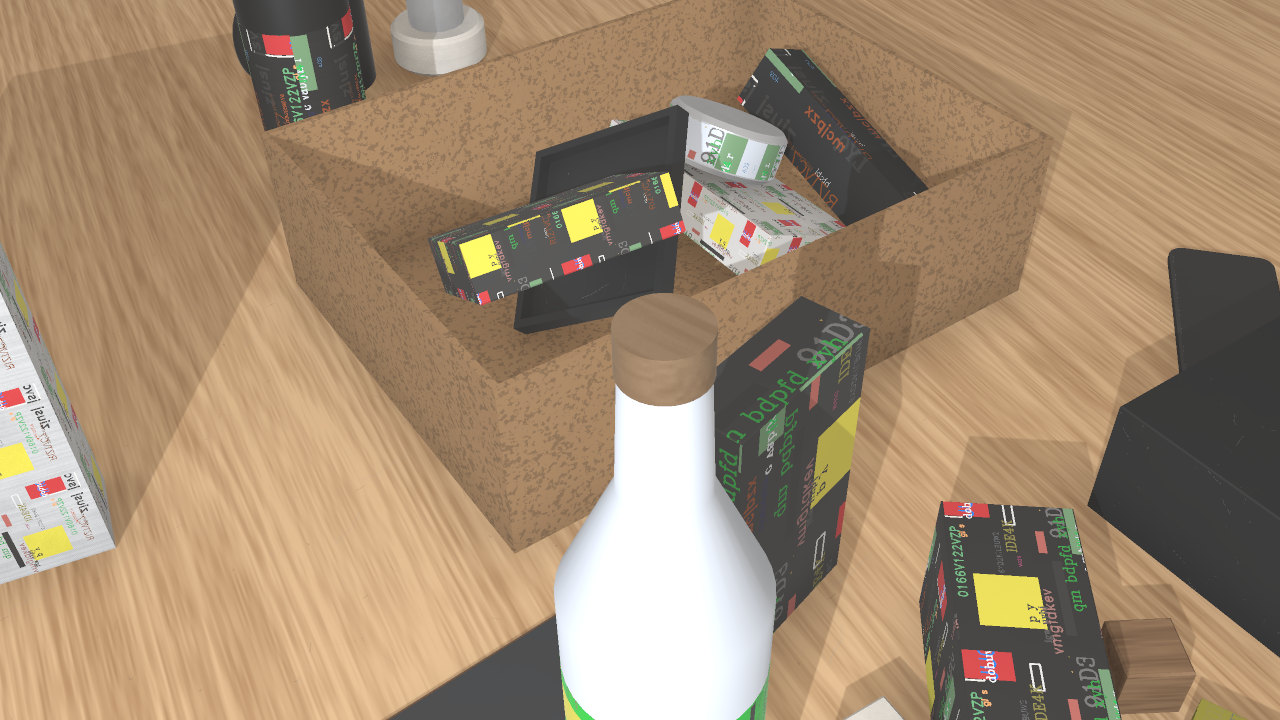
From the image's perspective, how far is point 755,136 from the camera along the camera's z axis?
810 mm

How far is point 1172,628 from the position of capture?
1.928 feet

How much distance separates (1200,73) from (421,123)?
0.68 meters

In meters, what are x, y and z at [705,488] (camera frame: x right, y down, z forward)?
(0.020, 0.039, 0.372)

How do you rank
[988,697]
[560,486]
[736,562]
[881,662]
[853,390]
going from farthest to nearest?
1. [560,486]
2. [881,662]
3. [853,390]
4. [988,697]
5. [736,562]

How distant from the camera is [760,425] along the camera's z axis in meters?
0.51

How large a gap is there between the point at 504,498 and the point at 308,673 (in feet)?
0.43

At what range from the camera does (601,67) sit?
906mm

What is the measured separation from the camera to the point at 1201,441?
61.9 cm

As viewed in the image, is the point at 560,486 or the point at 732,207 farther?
the point at 732,207

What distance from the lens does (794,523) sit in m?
0.58

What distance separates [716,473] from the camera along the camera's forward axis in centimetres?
51.9

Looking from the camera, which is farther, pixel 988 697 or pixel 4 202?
pixel 4 202

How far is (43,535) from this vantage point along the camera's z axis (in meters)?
0.65

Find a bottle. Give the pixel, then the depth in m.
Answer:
(665, 545), 0.375 m

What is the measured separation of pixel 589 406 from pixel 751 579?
25.4 centimetres

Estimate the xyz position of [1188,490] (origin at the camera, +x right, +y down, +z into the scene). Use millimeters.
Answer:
(278, 66, 621)

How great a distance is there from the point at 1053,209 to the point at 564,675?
0.63m
